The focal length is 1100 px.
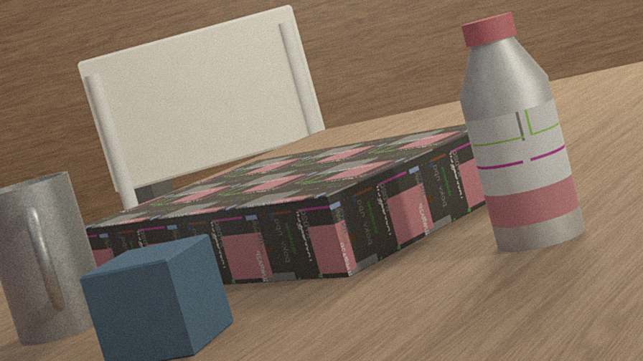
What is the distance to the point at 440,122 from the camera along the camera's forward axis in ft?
4.751

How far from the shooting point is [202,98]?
2115mm

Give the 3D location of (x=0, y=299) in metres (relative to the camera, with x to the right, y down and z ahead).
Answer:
(-0.288, 0.107, 0.989)

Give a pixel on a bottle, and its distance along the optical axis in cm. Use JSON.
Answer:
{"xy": [517, 140], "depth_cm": 63.0}

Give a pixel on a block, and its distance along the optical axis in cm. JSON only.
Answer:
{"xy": [158, 301], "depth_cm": 60.9}

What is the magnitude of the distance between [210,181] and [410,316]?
42.1 centimetres

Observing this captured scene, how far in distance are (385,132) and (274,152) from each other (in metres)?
0.221

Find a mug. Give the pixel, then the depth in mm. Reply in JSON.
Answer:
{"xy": [44, 259], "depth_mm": 709}

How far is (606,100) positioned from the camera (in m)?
1.207

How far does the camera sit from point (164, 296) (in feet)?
1.993

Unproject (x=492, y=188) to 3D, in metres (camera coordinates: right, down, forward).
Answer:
(0.100, 0.004, 0.645)

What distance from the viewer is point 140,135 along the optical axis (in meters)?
2.110

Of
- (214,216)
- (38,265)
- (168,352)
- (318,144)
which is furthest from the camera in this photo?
(318,144)

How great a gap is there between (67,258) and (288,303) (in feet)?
0.568

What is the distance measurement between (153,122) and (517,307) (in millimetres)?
1637

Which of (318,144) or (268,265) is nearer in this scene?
(268,265)

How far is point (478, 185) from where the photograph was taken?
2.650ft

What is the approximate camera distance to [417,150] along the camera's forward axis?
786mm

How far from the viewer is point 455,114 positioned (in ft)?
4.881

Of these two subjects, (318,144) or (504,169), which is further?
(318,144)

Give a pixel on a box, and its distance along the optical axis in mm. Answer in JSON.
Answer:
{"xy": [311, 208], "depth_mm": 703}
